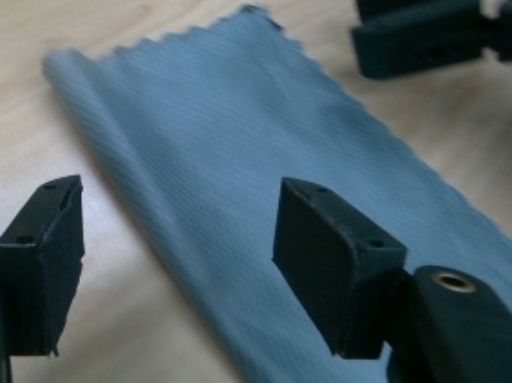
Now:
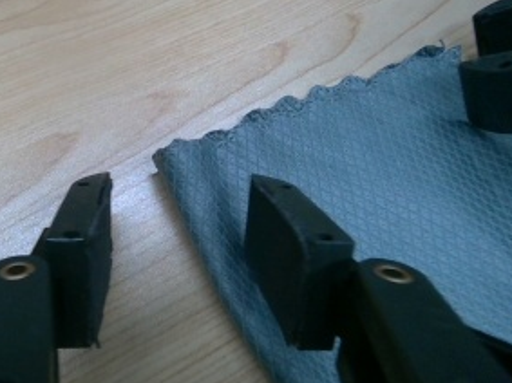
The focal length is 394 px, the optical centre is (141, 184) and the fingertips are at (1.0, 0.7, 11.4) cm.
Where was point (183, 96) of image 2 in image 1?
[68, 41]
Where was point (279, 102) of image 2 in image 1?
[139, 42]
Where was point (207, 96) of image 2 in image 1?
[86, 41]
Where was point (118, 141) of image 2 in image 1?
[17, 71]
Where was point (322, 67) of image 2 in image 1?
[175, 22]
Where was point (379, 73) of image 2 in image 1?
[214, 24]
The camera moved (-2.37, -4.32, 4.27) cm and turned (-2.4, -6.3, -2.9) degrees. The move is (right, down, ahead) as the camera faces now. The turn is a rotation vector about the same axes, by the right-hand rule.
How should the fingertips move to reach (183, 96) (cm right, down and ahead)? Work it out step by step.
Match in image 1: (68, 41)
Lens distortion: small
Without the rotation = (68, 41) rotated by (2.4, 6.3, 2.9) degrees = (119, 22)
Parallax in y = 22 − 96 = -74 px
Pixels from centre = 22 − 184 = -162 px
Depth = (focal length × move down − pixels from centre × move ahead) / parallax = (394 × (-4.32) − (-162) × 4.27) / (-74) = (-1702.08 − (-691.74)) / (-74) = -1010.34 / (-74) = 13.7 cm
Right of the camera = (x − centre x) × depth / focal length = (183 − 141) × 13.7 / 394 = 1.5 cm
Down from the camera = (y − centre y) × depth / focal length = (96 − 184) × 13.7 / 394 = -3.1 cm
Offset = (right, down, depth) − fingertips = (1.5, -3.1, 13.7) − (1.0, 0.7, 11.4) = (0.5, -3.8, 2.3) cm
Between the fingers? no
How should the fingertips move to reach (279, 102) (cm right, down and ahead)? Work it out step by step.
Match in image 1: (139, 42)
Lens distortion: small
Without the rotation = (139, 42) rotated by (2.4, 6.3, 2.9) degrees = (191, 23)
Parallax in x = 191 − 279 = -88 px
Pixels from centre = 191 − 141 = 50 px
Depth = (focal length × move right − pixels from centre × move ahead) / parallax = (394 × (-2.37) − 50 × 4.27) / (-88) = (-933.78 − 213.5) / (-88) = -1147.28 / (-88) = 13.0 cm
Right of the camera = (x − centre x) × depth / focal length = (279 − 141) × 13.0 / 394 = 4.6 cm
Down from the camera = (y − centre y) × depth / focal length = (102 − 184) × 13.0 / 394 = -2.7 cm
Offset = (right, down, depth) − fingertips = (4.6, -2.7, 13.0) − (1.0, 0.7, 11.4) = (3.6, -3.4, 1.6) cm
Between the fingers? no
